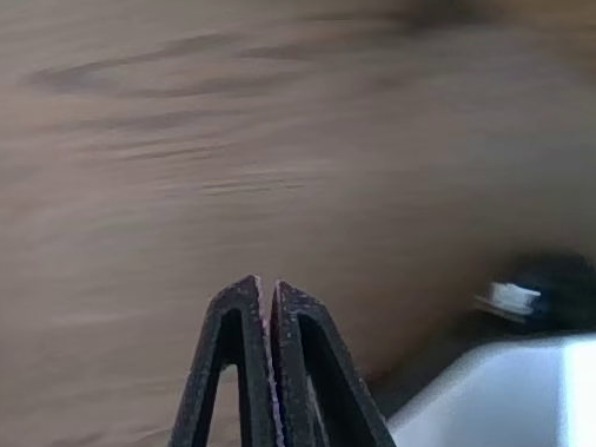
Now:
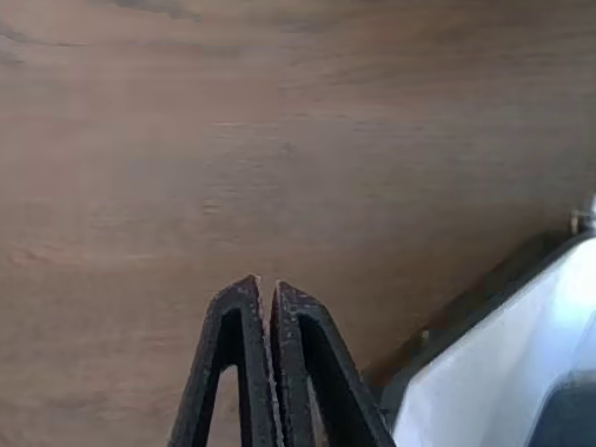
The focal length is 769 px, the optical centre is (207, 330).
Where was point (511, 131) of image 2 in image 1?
[451, 170]
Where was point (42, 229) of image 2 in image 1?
[23, 297]
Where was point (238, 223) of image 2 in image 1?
[201, 276]
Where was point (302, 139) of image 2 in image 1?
[252, 196]
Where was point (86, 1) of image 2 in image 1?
[33, 89]
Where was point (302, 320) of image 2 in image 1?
on the gripper
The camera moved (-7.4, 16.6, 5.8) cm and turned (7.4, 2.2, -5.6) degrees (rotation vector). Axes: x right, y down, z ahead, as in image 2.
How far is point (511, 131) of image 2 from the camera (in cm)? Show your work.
In image 1: (451, 170)
Lens distortion: small
Corrected for the turn = (451, 170) rotated by (-7.4, -2.2, 5.6) degrees = (424, 295)
Shift in y = 295 − 131 = 164 px
Pixels from centre = 295 − 330 = -35 px
Depth = (focal length × move down − pixels from centre × move ahead) ÷ shift = (769 × 16.6 − (-35) × 5.8) ÷ 164 = (12765.4 − (-203)) ÷ 164 = 12968.4 ÷ 164 = 79.1 cm
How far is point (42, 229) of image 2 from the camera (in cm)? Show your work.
In image 1: (23, 297)
Lens distortion: small
Corrected for the turn = (23, 297) rotated by (-7.4, -2.2, 5.6) degrees = (-9, 377)
Shift in y = 377 − 229 = 148 px
Pixels from centre = 377 − 330 = 47 px
Depth = (focal length × move down − pixels from centre × move ahead) ÷ shift = (769 × 16.6 − 47 × 5.8) ÷ 148 = (12765.4 − 272.6) ÷ 148 = 12492.8 ÷ 148 = 84.4 cm
